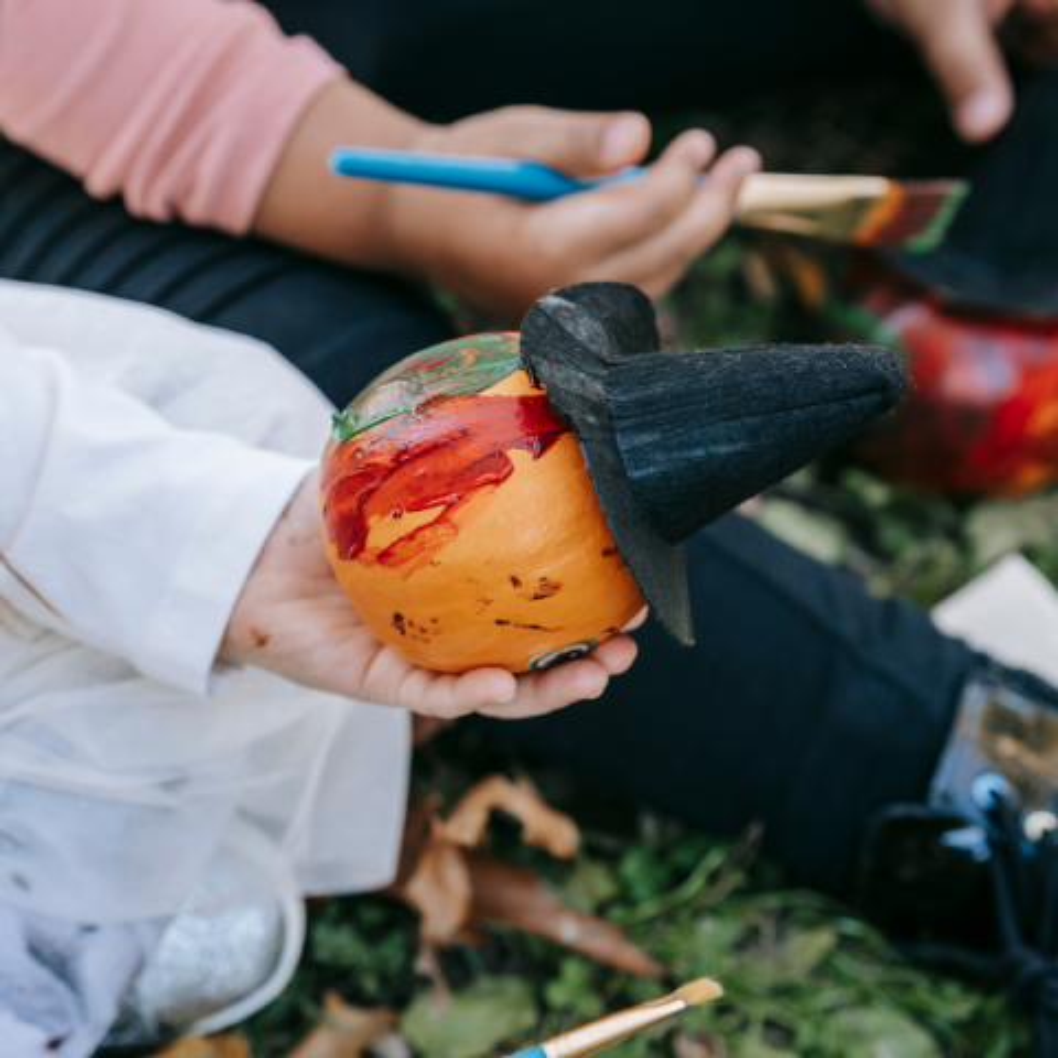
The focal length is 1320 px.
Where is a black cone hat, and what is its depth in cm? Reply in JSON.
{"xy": [688, 419], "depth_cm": 29.8}
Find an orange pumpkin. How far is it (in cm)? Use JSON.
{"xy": [470, 514], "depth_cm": 30.7}
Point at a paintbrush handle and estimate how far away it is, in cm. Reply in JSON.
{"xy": [560, 184], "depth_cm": 44.3}
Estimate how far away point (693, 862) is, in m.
0.511
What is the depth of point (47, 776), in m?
0.352
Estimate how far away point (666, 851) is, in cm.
51.5
